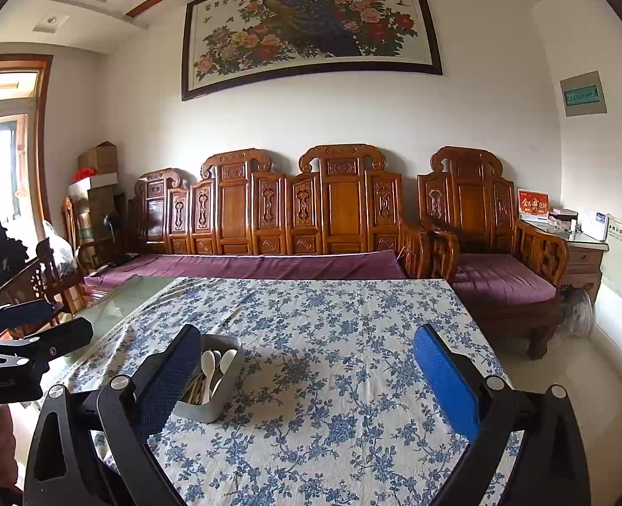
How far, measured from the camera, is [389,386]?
44.6 centimetres

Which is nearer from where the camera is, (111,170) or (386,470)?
(386,470)

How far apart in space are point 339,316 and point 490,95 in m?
1.724

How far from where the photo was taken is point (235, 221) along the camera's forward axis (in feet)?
5.370

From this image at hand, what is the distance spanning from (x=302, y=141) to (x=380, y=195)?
23.09 inches

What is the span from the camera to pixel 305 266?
135.5 cm

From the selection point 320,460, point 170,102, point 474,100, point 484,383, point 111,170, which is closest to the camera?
point 484,383

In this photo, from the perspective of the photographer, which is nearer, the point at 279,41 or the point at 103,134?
the point at 279,41

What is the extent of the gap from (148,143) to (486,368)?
93.77 inches

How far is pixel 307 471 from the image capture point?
286 mm

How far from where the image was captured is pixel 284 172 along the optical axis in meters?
1.605

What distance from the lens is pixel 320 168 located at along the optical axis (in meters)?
1.512

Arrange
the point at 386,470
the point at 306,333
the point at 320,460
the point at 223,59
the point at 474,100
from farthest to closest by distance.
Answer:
the point at 223,59 → the point at 474,100 → the point at 306,333 → the point at 320,460 → the point at 386,470

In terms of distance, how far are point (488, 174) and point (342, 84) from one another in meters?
1.071

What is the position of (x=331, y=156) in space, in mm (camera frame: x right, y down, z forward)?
(121, -571, 1480)

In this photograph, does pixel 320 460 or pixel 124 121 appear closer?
pixel 320 460

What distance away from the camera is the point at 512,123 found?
47.65 inches

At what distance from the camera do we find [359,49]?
125.1cm

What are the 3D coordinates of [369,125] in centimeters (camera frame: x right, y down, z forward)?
(35.9, -77.3, 143.1)

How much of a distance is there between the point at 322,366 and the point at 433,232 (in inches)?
30.75

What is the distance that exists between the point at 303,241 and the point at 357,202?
0.396m

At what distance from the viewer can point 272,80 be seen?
56.06 inches

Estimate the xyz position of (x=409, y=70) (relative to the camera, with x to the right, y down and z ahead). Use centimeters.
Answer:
(61.1, -112.6, 124.7)
